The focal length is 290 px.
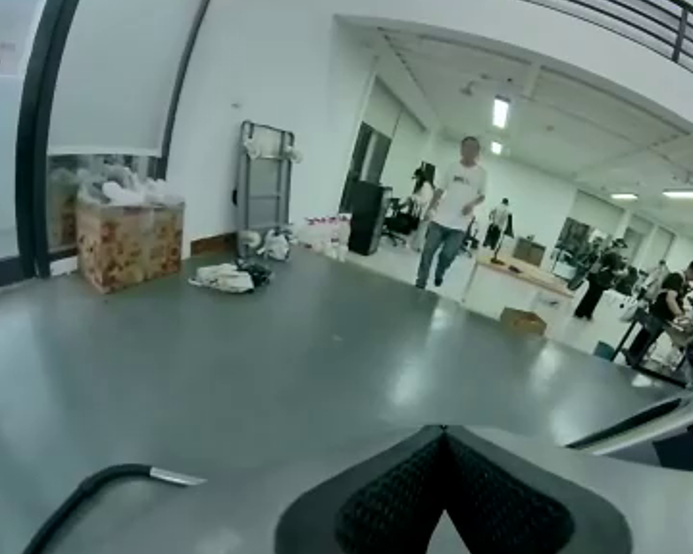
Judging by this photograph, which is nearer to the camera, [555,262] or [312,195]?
[312,195]

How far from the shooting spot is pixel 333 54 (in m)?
2.748

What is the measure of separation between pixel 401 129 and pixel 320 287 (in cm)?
461.9

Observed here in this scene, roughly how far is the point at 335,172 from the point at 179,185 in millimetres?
2153

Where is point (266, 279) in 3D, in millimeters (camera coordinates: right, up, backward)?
(-589, -20, -2221)

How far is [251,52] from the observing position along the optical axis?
2007mm

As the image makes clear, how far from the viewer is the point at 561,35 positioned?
154.4cm

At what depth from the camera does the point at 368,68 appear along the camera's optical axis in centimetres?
338.9

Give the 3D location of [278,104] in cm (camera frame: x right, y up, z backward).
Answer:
(-67.2, 151.3, -249.0)

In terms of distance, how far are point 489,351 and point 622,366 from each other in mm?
1531

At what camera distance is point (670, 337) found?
1.611 m

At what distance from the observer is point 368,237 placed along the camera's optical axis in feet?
14.140

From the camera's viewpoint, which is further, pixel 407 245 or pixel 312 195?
pixel 407 245

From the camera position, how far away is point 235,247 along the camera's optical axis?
2.710 meters

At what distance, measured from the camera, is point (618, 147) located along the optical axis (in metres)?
2.838

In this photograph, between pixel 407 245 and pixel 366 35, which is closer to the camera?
pixel 366 35

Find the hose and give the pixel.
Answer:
[68,506]

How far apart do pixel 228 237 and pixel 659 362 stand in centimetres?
446.4
